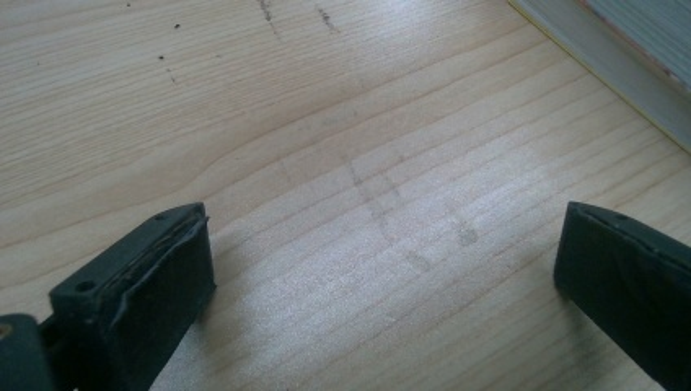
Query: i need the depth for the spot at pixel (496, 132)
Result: About 0.117 m from the camera.
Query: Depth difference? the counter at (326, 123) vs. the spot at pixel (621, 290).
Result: Around 0.050 m, I think.
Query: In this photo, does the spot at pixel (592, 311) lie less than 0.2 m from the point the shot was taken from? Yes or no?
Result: Yes
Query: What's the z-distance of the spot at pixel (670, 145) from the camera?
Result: It's roughly 0.115 m from the lens.
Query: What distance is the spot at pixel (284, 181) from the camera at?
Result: About 0.110 m from the camera.
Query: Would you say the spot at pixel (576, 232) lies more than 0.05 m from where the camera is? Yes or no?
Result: Yes
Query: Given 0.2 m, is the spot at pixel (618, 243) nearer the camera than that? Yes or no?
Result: Yes
